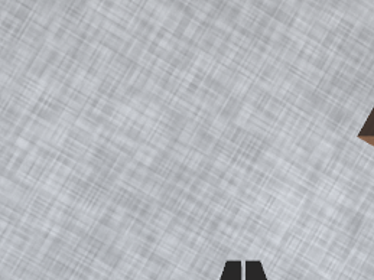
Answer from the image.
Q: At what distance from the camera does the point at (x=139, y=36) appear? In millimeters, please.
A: 346 mm
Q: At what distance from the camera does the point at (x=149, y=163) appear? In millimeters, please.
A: 346 mm
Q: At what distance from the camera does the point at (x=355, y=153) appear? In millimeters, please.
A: 343 mm
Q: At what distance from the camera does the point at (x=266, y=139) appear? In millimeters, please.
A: 344 mm
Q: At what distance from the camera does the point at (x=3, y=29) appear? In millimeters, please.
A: 348 mm
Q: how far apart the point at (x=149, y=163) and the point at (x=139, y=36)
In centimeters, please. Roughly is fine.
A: 8 cm
